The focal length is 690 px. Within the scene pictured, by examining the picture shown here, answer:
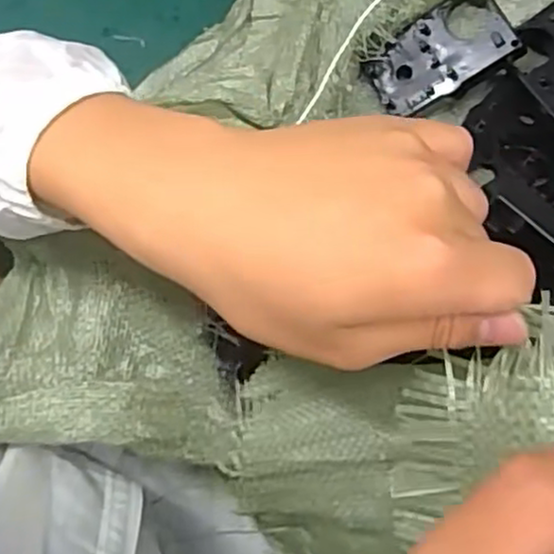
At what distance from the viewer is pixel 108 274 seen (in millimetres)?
380

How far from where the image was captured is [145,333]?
387 millimetres

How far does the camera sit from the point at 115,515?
0.356m

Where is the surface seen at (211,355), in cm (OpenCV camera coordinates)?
(-3.5, 3.9, 39.9)

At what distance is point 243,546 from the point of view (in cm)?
49.6

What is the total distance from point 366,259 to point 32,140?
141mm

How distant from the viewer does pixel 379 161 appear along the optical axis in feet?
0.750

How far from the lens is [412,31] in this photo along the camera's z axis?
451 millimetres

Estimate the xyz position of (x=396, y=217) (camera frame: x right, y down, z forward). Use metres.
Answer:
(0.038, -0.019, 0.216)

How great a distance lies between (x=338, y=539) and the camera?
13.94 inches

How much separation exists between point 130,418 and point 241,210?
0.170 meters

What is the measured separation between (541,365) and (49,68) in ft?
0.723

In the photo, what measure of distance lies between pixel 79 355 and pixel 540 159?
299mm

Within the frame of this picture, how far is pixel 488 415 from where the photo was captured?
9.98 inches

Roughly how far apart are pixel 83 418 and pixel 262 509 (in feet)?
0.325

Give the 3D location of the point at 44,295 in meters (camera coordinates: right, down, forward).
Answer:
(-0.125, 0.007, 0.396)

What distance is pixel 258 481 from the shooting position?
1.208 feet

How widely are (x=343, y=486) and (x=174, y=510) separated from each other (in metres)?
0.192
